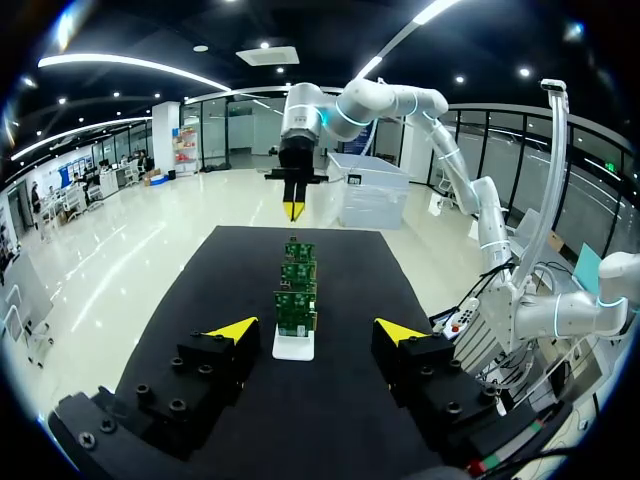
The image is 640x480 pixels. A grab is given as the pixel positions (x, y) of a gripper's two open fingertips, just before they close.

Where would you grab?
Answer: [[270, 307], [319, 304]]

